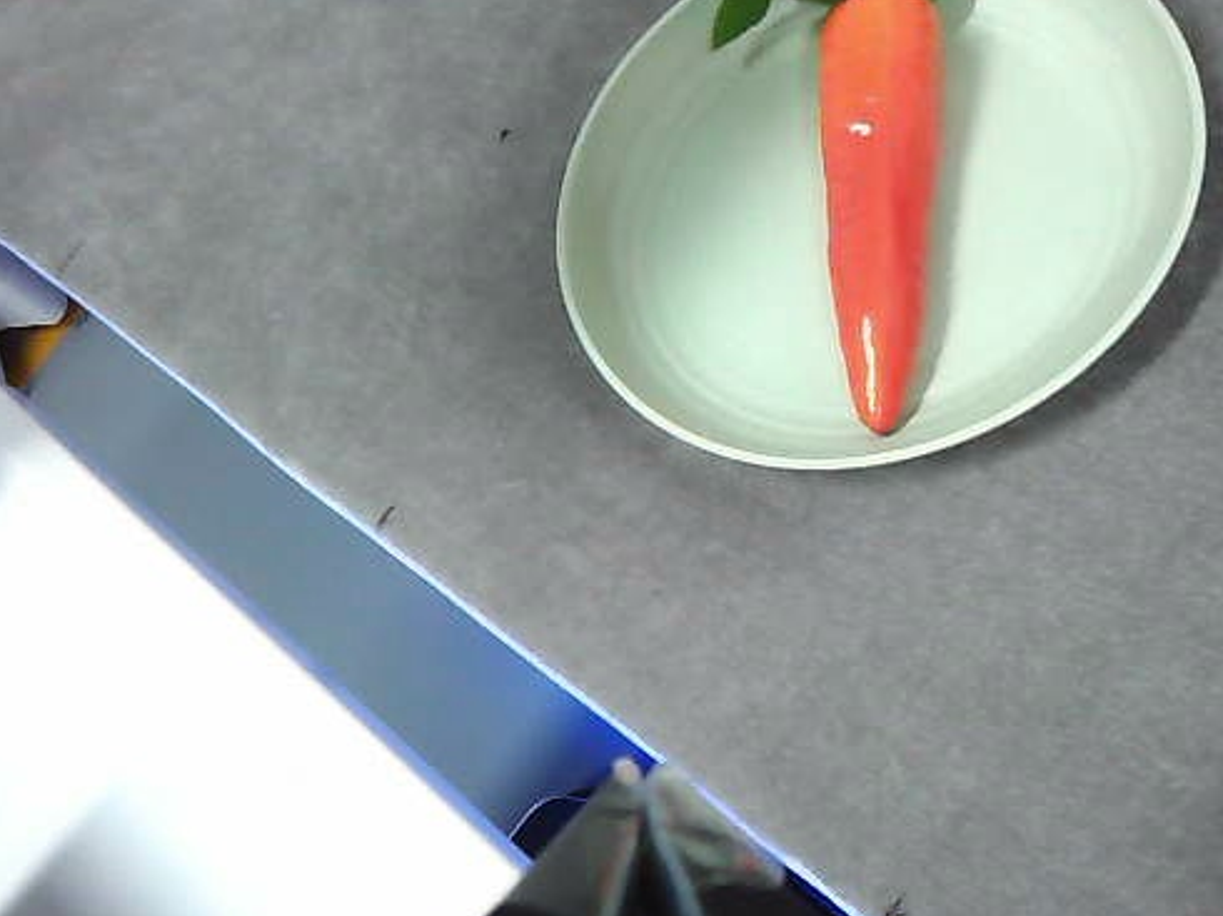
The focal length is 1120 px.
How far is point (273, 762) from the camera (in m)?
0.383
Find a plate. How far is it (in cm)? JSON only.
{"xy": [690, 235], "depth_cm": 39.3}
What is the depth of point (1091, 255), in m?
0.337
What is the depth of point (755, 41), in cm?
40.6
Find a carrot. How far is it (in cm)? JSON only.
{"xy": [884, 36], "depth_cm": 34.4}
